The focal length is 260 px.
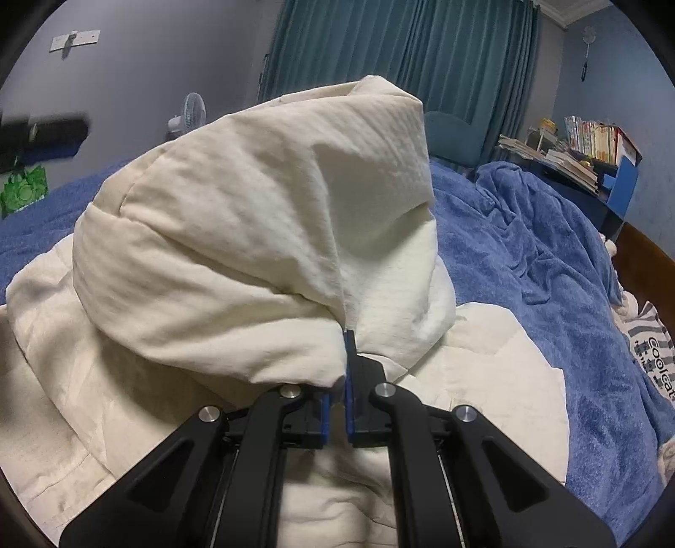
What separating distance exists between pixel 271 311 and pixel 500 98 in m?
2.385

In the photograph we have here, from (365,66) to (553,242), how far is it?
2.021 metres

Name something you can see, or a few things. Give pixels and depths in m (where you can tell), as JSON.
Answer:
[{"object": "striped cloth", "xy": [650, 337]}, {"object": "cream garment", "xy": [236, 236], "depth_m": 0.082}, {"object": "cluttered blue desk", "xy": [591, 169]}]

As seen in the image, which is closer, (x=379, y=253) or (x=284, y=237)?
(x=284, y=237)

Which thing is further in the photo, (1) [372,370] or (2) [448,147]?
(2) [448,147]

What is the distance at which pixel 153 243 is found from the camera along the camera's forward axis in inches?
2.81

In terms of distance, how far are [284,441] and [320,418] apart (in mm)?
14

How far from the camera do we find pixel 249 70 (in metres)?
1.743

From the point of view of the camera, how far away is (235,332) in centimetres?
8.2

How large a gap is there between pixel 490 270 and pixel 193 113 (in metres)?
1.909

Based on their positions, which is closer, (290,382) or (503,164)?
(290,382)

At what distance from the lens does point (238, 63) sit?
157.5 cm

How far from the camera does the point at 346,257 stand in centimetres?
12.6

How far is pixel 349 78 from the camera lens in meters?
1.710

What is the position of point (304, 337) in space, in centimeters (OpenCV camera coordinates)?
(-1.2, 2.0, 8.8)

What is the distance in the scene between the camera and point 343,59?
5.318 feet

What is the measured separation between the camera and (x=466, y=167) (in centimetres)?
117.0

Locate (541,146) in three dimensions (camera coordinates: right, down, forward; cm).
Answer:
(158.3, -102.4, 136.6)
